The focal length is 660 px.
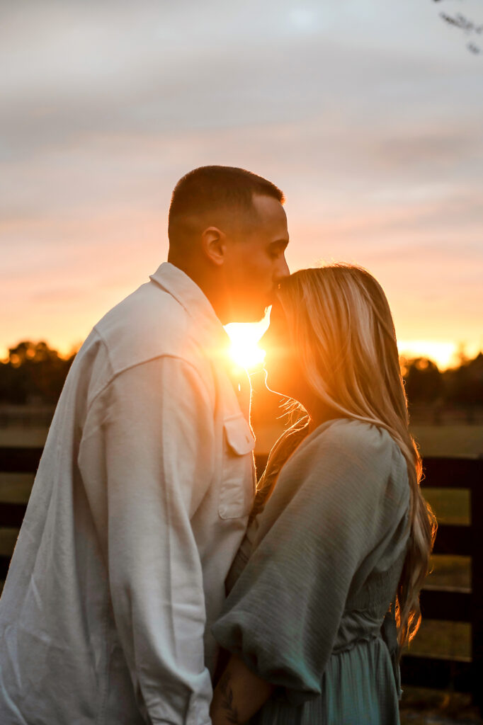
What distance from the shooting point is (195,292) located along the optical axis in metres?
1.98

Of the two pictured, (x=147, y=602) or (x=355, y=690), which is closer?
(x=147, y=602)

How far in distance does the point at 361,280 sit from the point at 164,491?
1.01 m

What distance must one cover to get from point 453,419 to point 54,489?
42.7 meters

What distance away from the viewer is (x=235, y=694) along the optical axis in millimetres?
1700

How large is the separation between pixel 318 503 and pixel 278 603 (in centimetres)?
26

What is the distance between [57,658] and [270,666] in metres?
0.54

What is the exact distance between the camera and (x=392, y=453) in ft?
5.99

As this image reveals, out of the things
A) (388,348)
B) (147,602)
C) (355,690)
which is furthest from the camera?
(388,348)

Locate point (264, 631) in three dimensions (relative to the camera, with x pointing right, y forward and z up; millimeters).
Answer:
(56, 1604, -651)

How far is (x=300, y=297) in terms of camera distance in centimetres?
216

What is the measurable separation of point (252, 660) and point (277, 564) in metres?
0.24

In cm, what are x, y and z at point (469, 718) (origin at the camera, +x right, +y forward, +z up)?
(131, 381, -205)

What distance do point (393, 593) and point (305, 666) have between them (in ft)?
1.40

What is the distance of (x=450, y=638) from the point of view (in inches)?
211

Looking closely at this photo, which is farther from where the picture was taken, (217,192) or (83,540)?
(217,192)

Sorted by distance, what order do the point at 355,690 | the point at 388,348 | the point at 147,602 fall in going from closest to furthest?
the point at 147,602 → the point at 355,690 → the point at 388,348

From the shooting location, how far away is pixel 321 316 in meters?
2.11

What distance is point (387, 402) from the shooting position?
6.71 ft

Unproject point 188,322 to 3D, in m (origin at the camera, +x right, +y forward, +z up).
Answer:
(-0.15, 1.84, 0.11)

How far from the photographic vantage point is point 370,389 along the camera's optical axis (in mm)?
2043

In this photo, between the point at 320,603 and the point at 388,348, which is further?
the point at 388,348

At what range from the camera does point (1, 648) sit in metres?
1.80
